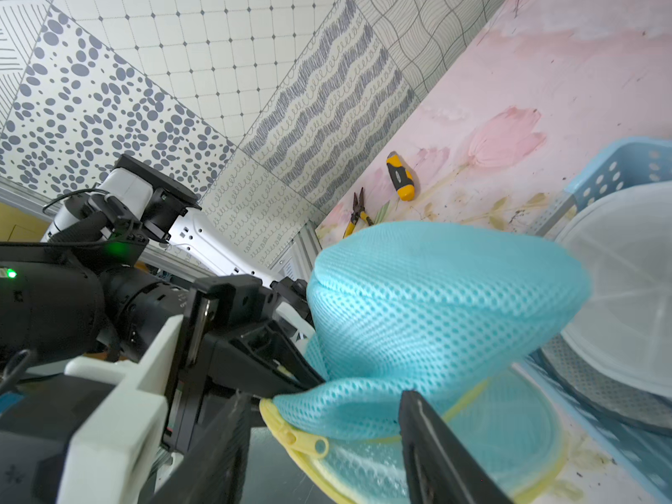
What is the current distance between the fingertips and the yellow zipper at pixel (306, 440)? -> The distance separating the yellow zipper at pixel (306, 440) from the fingertips is 54 mm.
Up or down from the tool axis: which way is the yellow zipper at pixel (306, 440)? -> For pointing at the yellow zipper at pixel (306, 440), the required vertical shift in gripper coordinates is down.
